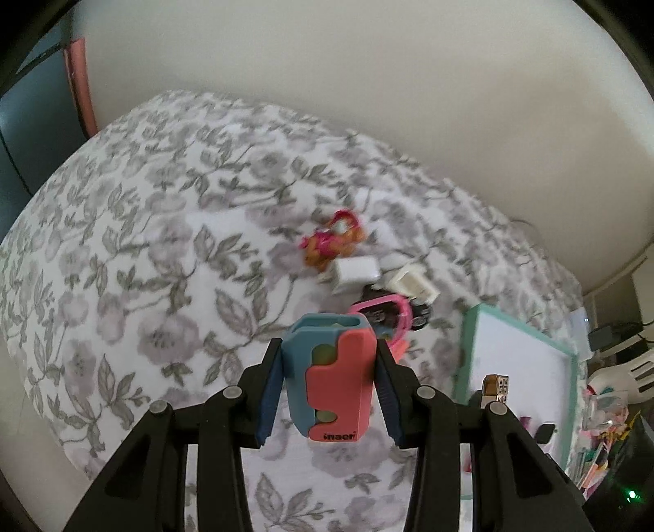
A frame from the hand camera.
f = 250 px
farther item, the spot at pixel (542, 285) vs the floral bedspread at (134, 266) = the spot at pixel (542, 285)
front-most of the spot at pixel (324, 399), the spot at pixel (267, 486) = the spot at pixel (324, 399)
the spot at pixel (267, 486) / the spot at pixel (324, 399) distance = 6.1 in
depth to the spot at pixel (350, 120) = 17.2 in
